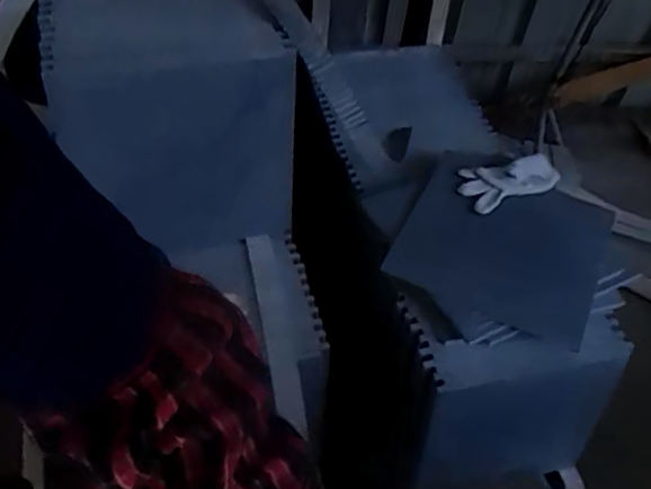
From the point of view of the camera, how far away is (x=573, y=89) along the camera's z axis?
1.731 meters

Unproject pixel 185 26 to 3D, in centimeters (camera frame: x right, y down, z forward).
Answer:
(-21.3, -33.1, 100.5)

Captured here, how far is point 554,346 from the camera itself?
93.4 centimetres

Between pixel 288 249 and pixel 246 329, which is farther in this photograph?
pixel 288 249

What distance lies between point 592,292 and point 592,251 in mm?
62

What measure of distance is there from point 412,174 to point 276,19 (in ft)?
1.282

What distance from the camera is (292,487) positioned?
1.057ft

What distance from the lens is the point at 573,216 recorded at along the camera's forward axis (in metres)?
1.041

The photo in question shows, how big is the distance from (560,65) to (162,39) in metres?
1.069

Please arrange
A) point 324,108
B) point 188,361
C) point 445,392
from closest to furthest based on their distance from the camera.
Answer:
point 188,361
point 445,392
point 324,108

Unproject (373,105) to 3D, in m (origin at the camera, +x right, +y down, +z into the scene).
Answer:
(0.099, -0.288, 1.369)

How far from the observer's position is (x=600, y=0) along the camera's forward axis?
4.701ft

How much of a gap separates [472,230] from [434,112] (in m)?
0.342

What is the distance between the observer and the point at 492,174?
1108 mm

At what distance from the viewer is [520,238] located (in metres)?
1.055

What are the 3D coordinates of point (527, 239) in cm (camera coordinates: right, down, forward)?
(32.1, -0.8, 105.0)

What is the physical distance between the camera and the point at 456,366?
0.929m

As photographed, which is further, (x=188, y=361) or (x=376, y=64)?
(x=376, y=64)

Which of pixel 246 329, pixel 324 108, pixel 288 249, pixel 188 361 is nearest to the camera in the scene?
pixel 188 361

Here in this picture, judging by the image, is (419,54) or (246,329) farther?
(419,54)

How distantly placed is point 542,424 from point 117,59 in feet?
2.865

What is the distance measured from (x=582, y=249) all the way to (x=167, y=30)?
72.1 cm

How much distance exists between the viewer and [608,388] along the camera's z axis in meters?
0.984
